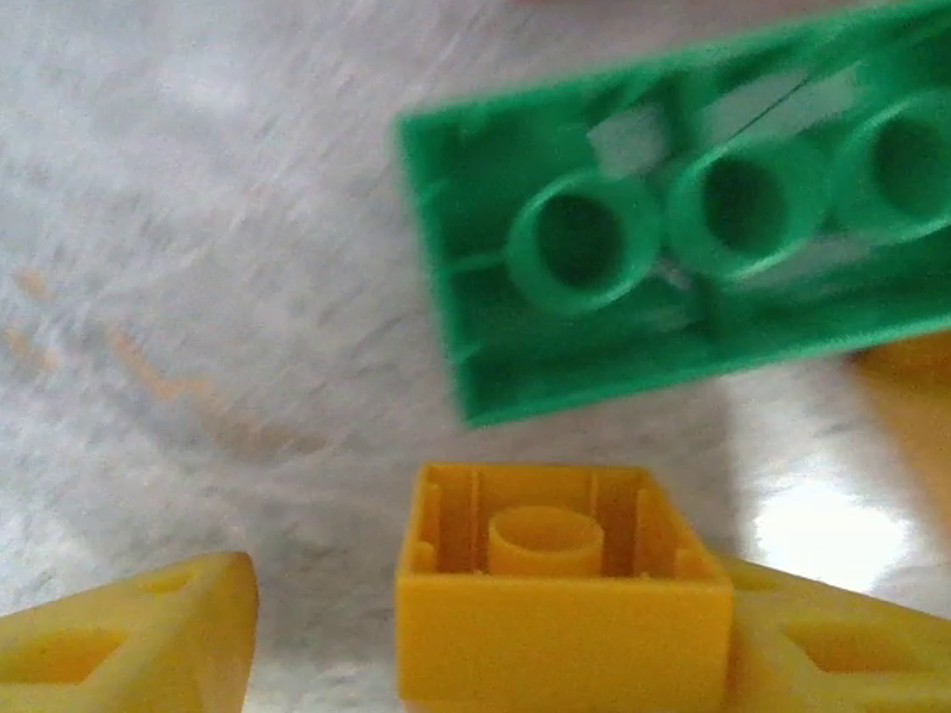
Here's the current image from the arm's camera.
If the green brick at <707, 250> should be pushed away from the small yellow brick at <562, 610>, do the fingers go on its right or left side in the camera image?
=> Left
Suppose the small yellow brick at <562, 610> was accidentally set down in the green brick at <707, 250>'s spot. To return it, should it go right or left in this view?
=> Left
